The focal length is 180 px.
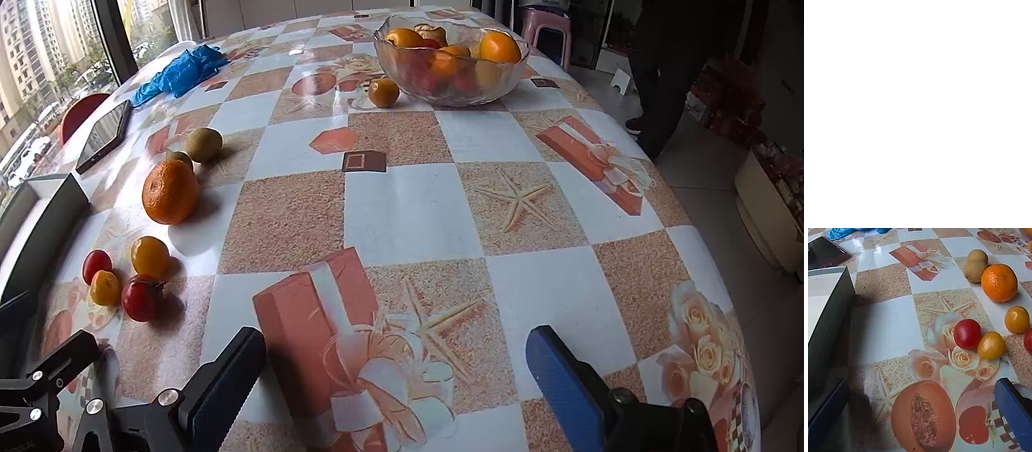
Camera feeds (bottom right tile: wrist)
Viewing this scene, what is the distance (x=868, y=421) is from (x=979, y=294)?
15.2cm

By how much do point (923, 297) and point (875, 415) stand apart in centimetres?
11.5

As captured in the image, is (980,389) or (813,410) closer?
(813,410)

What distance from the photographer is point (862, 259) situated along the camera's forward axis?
0.736 ft

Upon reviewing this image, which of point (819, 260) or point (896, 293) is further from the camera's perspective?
point (819, 260)

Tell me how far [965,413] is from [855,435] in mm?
75

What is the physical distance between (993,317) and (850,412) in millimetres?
142

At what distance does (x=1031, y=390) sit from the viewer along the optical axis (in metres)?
0.110

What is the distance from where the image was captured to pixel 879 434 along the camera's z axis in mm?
101

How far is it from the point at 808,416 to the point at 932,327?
0.370 ft

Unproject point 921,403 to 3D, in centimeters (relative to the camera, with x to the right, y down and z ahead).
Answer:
(0.1, 4.2, 11.2)

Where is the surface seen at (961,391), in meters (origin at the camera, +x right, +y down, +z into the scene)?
(0.028, 0.035, 0.115)

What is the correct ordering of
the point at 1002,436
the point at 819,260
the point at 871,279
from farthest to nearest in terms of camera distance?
the point at 819,260, the point at 871,279, the point at 1002,436

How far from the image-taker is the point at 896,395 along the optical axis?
0.116m

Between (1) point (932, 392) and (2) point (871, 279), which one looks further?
(2) point (871, 279)

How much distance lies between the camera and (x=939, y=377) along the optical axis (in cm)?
12.2

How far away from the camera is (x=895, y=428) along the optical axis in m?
0.103

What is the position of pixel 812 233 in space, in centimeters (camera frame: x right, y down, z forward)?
(-29.5, -28.3, 34.7)

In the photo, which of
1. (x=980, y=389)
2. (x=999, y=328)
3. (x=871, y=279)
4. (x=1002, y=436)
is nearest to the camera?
(x=1002, y=436)

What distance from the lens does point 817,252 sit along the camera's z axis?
243 millimetres

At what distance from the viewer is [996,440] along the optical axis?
0.307ft

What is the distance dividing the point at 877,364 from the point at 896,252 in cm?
17.1

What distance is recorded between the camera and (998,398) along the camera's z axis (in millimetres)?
102
